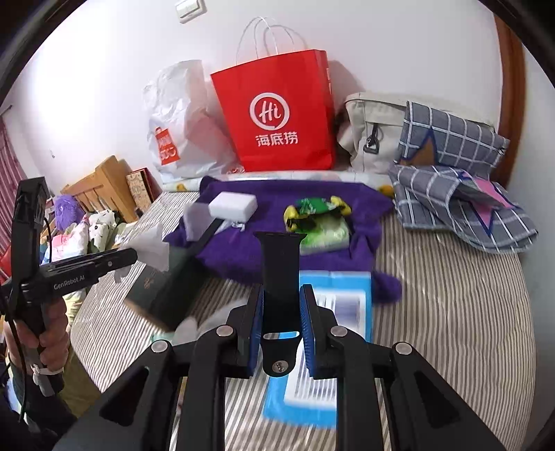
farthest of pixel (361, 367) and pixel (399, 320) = pixel (399, 320)
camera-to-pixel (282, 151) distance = 446 mm
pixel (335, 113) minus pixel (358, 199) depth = 79 mm
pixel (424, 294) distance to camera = 232 mm
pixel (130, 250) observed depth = 192 mm
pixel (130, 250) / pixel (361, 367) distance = 237 mm
